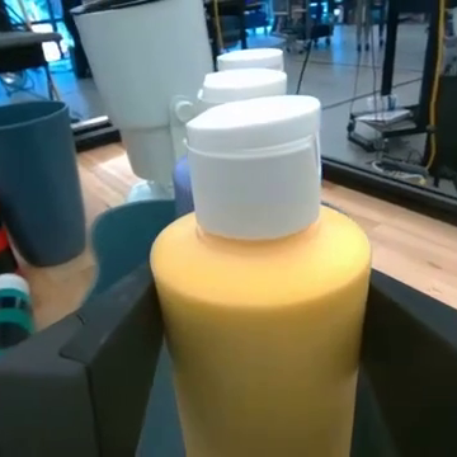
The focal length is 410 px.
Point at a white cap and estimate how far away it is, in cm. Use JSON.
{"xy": [254, 158], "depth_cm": 7.4}
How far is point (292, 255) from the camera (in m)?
0.080
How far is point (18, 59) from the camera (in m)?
0.880
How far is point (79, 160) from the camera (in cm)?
58.5
